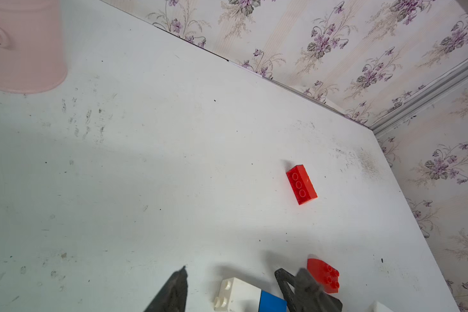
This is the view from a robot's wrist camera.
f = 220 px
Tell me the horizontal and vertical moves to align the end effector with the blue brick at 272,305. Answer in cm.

right 3.5 centimeters / down 17.2 centimeters

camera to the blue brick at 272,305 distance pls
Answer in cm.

~25.4 centimeters

